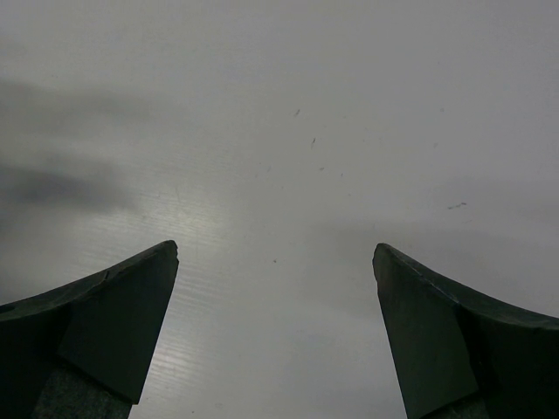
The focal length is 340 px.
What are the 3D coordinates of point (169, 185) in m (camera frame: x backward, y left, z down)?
(-0.334, 0.114, -0.022)

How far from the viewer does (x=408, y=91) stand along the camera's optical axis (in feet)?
1.16

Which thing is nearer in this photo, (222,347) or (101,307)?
(101,307)

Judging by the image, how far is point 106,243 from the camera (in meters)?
0.32

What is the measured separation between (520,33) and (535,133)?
0.383 feet

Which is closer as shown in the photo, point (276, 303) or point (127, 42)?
point (276, 303)

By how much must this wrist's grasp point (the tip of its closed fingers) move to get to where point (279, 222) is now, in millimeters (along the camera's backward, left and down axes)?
(-175, 1, -5)

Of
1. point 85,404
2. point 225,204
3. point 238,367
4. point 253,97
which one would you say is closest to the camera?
point 85,404

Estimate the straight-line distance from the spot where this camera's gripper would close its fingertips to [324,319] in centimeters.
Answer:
17.8

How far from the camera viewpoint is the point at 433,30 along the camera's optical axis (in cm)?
37.0

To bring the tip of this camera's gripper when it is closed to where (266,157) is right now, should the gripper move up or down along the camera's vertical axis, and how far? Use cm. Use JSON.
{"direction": "up", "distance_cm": 6.8}

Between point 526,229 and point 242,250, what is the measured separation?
0.27 m

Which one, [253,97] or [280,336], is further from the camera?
[253,97]

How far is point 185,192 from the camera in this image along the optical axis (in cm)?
33.2

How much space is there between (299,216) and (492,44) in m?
0.28

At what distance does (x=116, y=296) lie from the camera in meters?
0.10

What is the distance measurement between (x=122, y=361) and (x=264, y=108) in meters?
0.29

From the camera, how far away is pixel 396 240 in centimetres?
31.8

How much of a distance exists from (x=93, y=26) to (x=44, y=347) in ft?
1.37

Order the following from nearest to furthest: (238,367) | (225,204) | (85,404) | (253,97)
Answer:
(85,404)
(238,367)
(225,204)
(253,97)

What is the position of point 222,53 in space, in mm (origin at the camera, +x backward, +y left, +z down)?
(-367, 69, -166)

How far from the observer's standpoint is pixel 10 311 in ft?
0.25

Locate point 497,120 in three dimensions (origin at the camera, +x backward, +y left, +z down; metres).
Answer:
(-0.344, -0.214, -0.088)

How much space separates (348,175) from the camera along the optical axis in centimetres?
33.4

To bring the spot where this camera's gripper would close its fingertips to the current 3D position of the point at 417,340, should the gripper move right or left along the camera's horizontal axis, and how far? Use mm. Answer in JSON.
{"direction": "right", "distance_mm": 43}

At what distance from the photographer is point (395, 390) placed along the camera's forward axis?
28.9 centimetres

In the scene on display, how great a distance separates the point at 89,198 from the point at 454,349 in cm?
34.6
